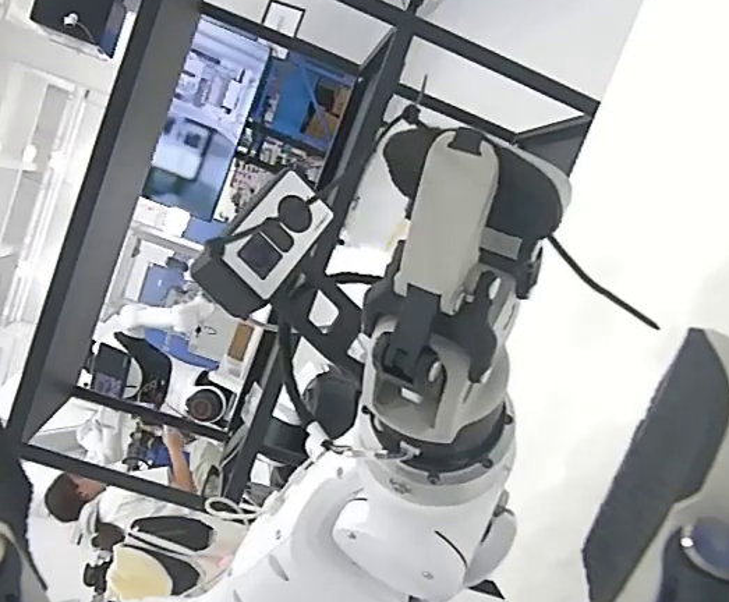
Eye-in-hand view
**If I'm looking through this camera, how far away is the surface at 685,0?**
52.0 centimetres

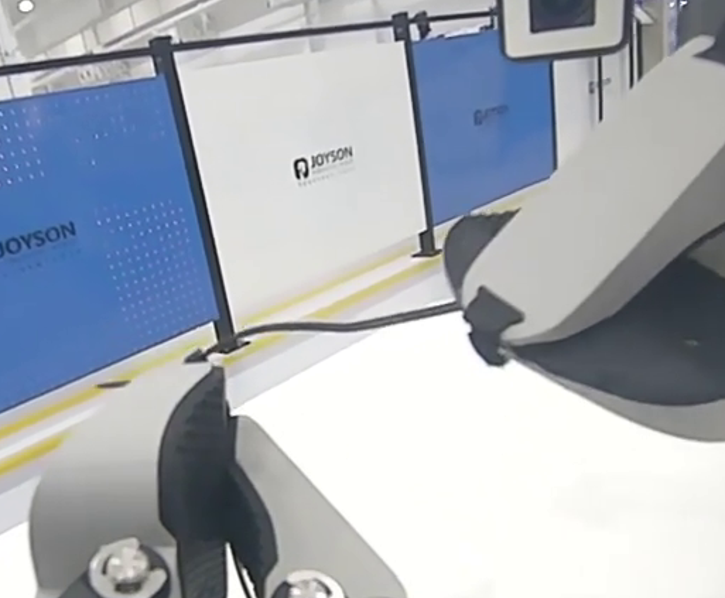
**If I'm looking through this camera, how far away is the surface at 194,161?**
250.3 centimetres

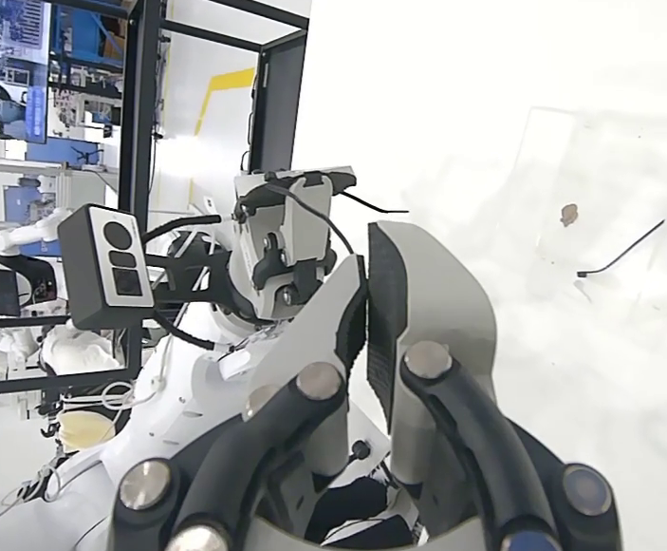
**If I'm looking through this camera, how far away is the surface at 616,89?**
23.4 centimetres

